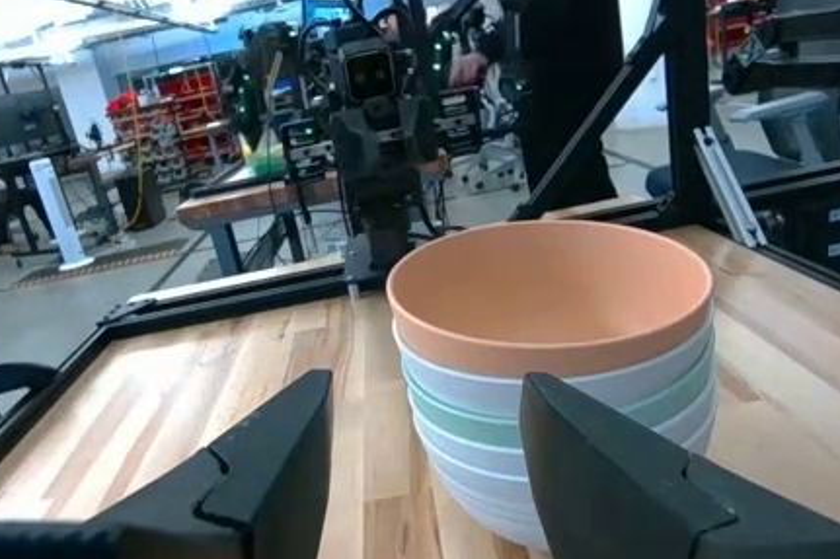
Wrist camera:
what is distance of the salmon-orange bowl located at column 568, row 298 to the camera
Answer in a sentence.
The distance between the lens and the salmon-orange bowl located at column 568, row 298 is 35.9 cm.

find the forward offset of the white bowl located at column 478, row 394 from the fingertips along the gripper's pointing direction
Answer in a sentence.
Projected onto the approach axis, the distance from the fingertips to the white bowl located at column 478, row 394 comes to 13.8 cm.

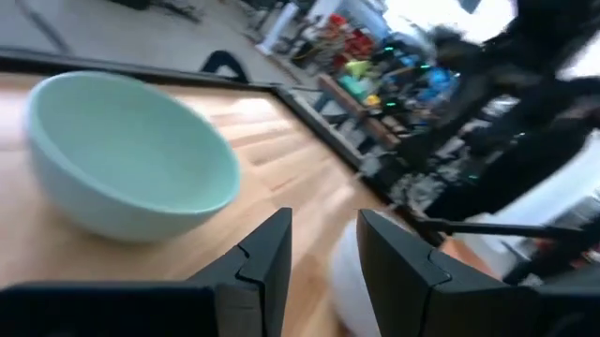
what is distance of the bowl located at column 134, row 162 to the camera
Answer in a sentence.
The distance between the lens and the bowl located at column 134, row 162 is 28.7 cm.

